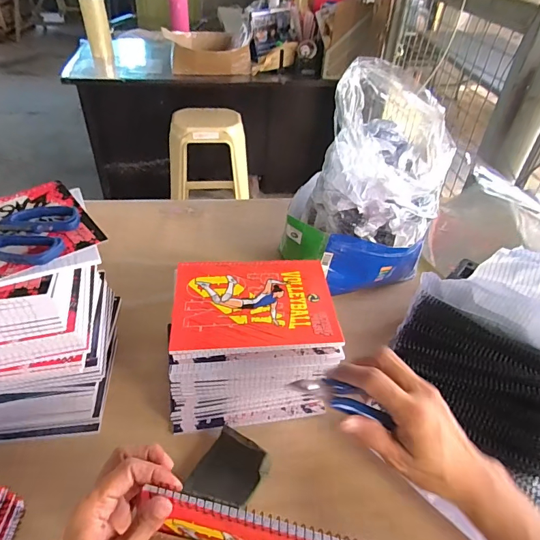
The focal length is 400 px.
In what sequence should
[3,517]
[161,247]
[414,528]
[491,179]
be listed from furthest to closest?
1. [491,179]
2. [161,247]
3. [414,528]
4. [3,517]

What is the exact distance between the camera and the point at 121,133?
2.41 meters

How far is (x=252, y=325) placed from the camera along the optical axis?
47.5cm

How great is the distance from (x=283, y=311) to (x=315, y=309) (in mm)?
41

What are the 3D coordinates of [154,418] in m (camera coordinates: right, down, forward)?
(-0.149, 0.192, 0.519)

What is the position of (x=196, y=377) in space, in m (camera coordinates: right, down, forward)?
(-0.085, 0.125, 0.470)

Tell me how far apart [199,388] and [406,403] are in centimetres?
26.3

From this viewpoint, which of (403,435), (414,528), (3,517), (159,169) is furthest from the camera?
(159,169)

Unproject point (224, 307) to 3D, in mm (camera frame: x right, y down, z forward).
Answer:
(-56, 46, 495)

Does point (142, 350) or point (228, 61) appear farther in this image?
point (228, 61)

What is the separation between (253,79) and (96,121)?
923 mm

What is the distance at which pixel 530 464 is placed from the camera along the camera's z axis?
18.95 inches

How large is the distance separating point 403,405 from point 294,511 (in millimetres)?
230

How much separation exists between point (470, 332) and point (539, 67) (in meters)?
0.70

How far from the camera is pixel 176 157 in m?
2.04

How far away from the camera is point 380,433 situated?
0.987 ft

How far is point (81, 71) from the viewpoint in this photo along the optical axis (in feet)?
7.00

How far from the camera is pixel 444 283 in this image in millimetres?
621

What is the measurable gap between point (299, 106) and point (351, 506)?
219.8 centimetres

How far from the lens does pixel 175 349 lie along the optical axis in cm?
44.9

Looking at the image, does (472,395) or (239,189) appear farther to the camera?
(239,189)

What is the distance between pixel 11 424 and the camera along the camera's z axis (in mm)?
503

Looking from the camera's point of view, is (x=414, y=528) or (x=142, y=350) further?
(x=142, y=350)
